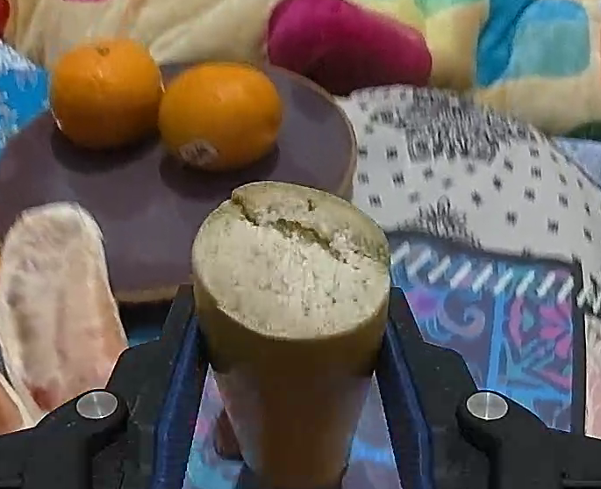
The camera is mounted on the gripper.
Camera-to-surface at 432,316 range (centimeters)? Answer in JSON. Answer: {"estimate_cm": 22.3}
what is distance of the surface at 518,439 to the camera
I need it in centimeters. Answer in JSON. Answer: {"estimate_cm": 7.0}
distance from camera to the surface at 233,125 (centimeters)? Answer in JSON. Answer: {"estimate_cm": 24.8}
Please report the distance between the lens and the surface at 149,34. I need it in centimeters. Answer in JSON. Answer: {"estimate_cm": 51.4}
